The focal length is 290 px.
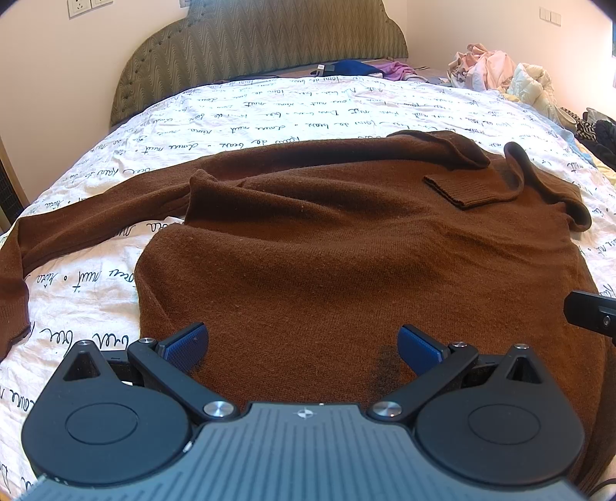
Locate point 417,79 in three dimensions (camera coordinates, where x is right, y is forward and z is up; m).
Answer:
(0.454, 0.922, 0.715)

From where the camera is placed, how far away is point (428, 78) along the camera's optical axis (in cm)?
114.4

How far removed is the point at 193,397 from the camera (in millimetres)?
61

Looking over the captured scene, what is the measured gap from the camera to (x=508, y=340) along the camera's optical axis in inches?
5.83

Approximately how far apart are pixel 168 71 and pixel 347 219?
3.338ft

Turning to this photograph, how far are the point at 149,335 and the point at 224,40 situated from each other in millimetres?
1204

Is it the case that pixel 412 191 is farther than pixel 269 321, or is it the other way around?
pixel 412 191

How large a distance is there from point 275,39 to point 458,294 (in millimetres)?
1353

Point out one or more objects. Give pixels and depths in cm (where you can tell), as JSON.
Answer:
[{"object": "brown knit sweater", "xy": [327, 239]}, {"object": "ribbed cuff", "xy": [466, 188], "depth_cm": 26.9}]

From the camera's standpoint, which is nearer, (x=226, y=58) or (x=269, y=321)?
(x=269, y=321)

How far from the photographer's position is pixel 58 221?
24.7cm

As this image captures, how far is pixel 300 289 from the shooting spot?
0.601 feet

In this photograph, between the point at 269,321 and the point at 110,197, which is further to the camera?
the point at 110,197

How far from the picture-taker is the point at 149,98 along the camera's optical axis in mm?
817

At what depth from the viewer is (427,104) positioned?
52.2 centimetres

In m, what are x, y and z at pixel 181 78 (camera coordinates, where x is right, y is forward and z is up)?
(-0.462, 0.862, 0.679)

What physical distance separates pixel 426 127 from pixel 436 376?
19.04 inches

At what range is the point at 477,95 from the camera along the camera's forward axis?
1.890 feet
